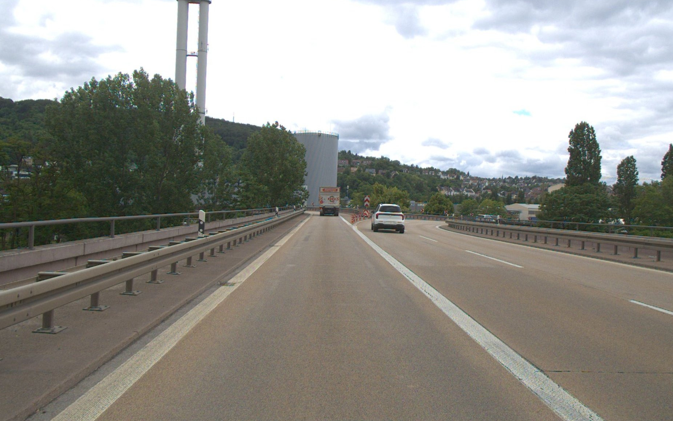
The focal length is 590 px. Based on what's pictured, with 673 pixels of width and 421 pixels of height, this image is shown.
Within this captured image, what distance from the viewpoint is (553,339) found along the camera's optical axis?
22.9ft

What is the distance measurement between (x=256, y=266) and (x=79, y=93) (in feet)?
239

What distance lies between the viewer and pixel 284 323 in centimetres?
772

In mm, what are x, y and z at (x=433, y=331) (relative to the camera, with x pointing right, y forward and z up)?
(1220, 7407, -1454)

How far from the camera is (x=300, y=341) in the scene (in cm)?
681

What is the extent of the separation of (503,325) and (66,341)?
528 centimetres

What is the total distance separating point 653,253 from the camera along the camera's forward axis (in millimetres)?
20160

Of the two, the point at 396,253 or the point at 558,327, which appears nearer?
the point at 558,327

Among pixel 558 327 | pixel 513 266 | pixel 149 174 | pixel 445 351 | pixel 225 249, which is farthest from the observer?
pixel 149 174

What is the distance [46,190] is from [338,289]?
7757 centimetres

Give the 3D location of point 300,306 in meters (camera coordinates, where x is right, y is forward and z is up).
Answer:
(-0.55, 9.03, -1.40)

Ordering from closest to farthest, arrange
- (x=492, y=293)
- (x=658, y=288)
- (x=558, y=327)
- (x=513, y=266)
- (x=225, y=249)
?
(x=558, y=327) → (x=492, y=293) → (x=658, y=288) → (x=513, y=266) → (x=225, y=249)

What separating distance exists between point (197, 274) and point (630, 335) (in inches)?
317

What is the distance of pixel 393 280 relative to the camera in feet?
40.8

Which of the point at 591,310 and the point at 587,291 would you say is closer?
the point at 591,310

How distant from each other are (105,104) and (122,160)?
679 centimetres

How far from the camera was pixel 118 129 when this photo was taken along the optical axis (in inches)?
3008

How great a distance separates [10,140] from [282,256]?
7035cm

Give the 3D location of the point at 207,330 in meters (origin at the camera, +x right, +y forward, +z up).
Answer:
(-1.57, 7.19, -1.39)

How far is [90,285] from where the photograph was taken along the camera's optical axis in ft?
21.6

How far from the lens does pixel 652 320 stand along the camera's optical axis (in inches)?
327

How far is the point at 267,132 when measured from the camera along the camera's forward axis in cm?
7939

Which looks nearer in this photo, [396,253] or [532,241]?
[396,253]
